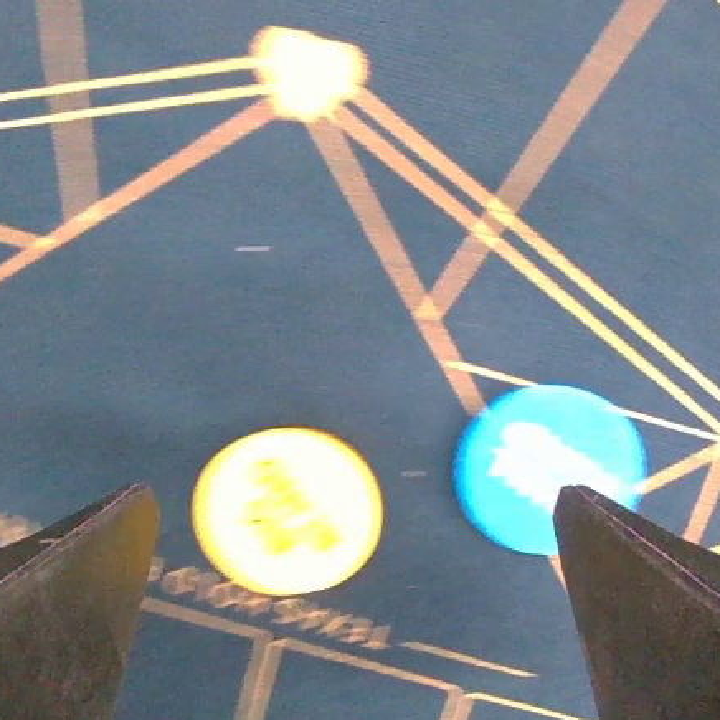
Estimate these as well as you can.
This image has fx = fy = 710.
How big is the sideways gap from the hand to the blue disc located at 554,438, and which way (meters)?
0.054 m to the right
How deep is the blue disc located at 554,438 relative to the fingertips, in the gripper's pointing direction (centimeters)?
about 4.0 cm
